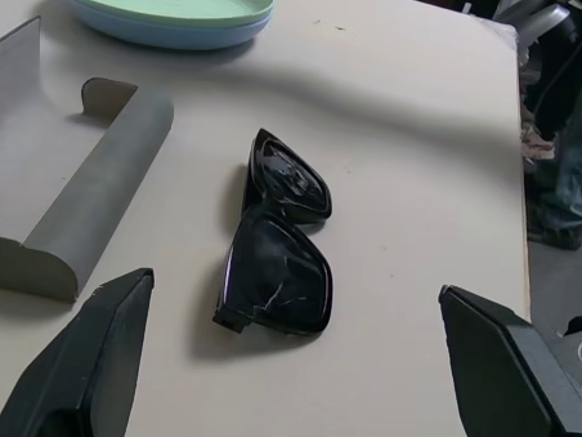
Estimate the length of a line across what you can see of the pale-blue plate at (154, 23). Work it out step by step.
Actual span ≈ 15.5 cm
Endpoints: (73, 14), (256, 35)
Span in the image = sqrt((256 - 73)^2 + (35 - 14)^2) = 184 px
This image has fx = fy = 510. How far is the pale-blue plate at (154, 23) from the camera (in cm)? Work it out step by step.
Depth = focal length * actual span / span in the image = 510 * 15.5 / 184 = 43.0 cm
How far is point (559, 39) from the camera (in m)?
1.477
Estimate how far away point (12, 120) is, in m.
0.301
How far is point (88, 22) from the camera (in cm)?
42.2
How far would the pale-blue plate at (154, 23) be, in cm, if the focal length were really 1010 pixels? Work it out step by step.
Depth = focal length * actual span / span in the image = 1010 * 15.5 / 184 = 85.1 cm
